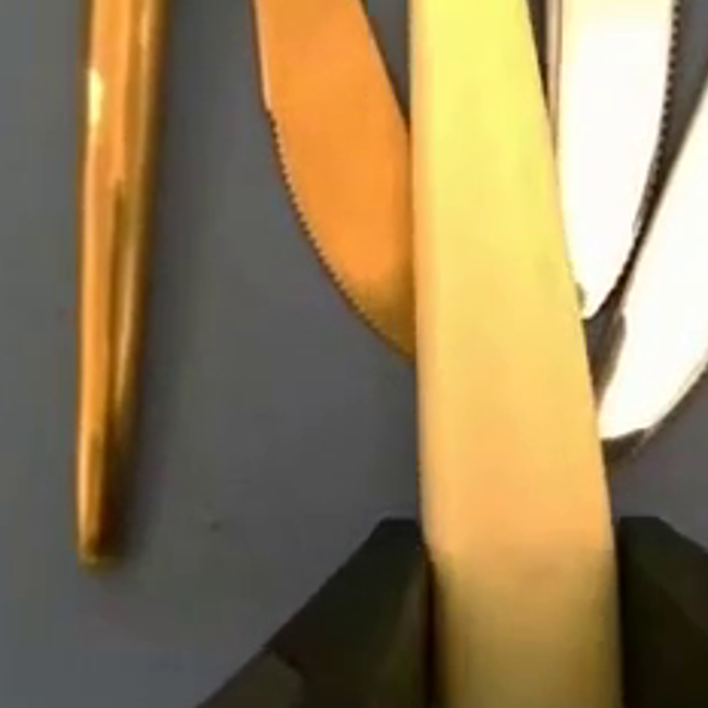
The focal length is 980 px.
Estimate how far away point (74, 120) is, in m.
0.104
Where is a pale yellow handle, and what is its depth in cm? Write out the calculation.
Position in the image: (515, 466)
Edges: (419, 377), (586, 365)
Apparent size = √((586 − 419)² + (377 − 365)²) = 167 px
True size ≈ 1.7 cm
Depth = focal length × true size ÷ apparent size = 980 × 1.7 ÷ 167 = 10.0 cm
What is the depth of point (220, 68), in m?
0.104
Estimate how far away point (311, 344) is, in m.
0.105
